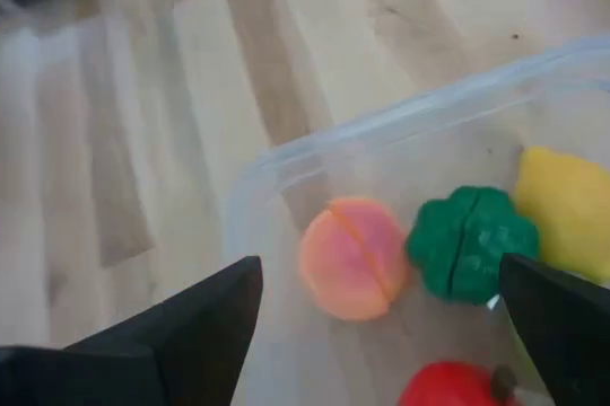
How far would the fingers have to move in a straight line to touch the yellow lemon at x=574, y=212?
Roughly 0.084 metres.

